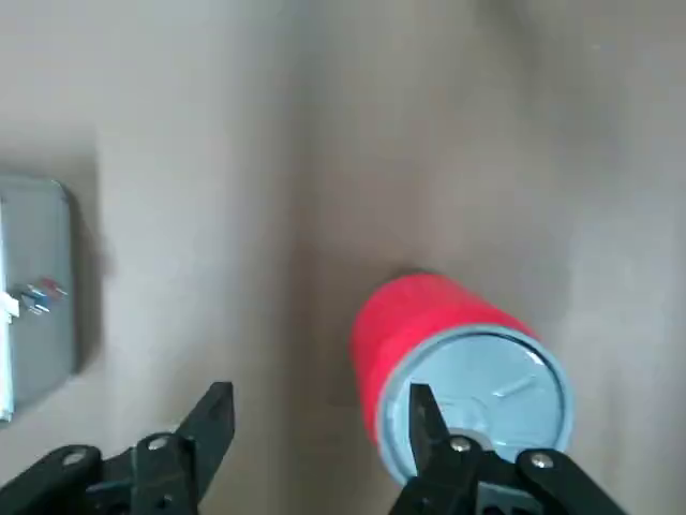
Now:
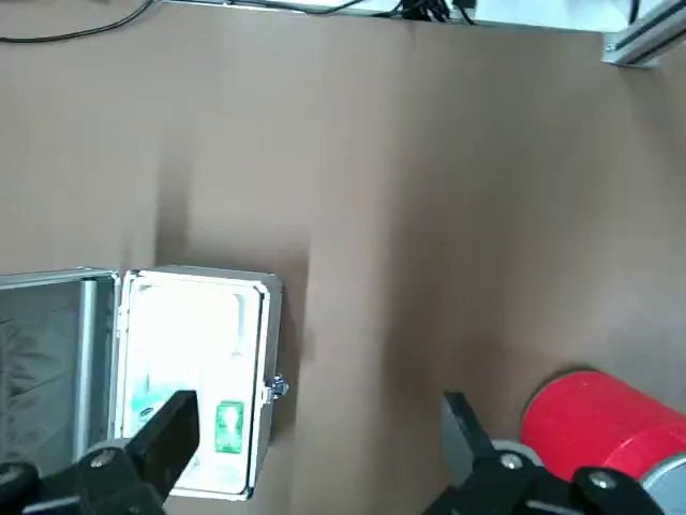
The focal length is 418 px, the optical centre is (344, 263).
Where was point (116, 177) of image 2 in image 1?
out of view
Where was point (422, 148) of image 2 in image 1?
[216, 26]
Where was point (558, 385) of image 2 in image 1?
[383, 289]
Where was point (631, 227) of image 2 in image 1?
[463, 110]
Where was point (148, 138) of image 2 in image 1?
out of view
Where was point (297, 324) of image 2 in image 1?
[94, 237]
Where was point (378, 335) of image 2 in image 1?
[186, 245]
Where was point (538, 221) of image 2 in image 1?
[357, 107]
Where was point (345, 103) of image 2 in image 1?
out of view
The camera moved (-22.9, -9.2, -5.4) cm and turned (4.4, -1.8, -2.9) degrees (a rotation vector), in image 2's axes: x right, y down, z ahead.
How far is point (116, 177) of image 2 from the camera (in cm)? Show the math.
Same point in image 1: out of view, so can't triangulate
Depth ≈ 56.5 cm
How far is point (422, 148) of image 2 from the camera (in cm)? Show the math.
Same point in image 1: (216, 26)
Lens distortion: small
Without the rotation = (216, 26) rotated by (-4.4, 1.8, 2.9) degrees = (246, 63)
Disparity in x = 246 - 422 = -176 px
Pixels from centre = 246 - 344 = -98 px
Depth = (focal length · move right - pixels from centre · move ahead) / disparity = (418 · (-22.9) - (-98) · (-5.4)) / (-176) = (-9572.2 - 529.2) / (-176) = -10101.4 / (-176) = 57.4 cm
